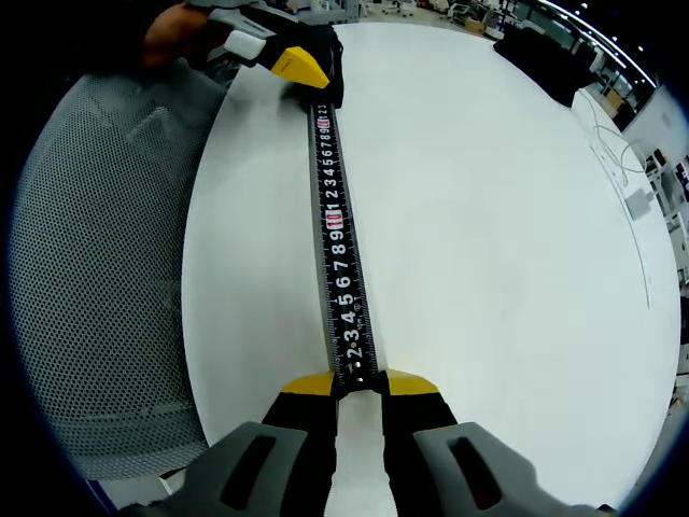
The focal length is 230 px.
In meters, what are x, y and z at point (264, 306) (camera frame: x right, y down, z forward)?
(-0.057, 0.027, 0.137)

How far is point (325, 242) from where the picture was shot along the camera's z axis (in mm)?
133

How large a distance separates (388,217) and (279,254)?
0.252 ft

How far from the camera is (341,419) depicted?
0.116m

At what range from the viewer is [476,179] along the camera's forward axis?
0.159m

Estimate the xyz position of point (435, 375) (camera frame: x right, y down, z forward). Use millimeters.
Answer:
(50, 67, 122)

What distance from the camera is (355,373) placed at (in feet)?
0.368

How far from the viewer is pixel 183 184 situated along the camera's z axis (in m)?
0.173

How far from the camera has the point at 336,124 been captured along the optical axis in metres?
0.168

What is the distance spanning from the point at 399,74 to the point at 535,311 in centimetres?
29.2

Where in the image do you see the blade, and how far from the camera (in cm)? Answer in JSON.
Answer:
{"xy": [340, 270], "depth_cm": 12.8}

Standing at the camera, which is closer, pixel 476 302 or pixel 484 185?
pixel 476 302

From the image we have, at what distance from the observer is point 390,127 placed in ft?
0.576

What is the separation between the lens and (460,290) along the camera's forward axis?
5.34 inches

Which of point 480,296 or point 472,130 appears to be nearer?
point 480,296

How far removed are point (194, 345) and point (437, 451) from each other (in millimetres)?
164

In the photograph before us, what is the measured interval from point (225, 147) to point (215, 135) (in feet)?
0.116

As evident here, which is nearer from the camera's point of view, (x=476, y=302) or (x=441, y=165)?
(x=476, y=302)
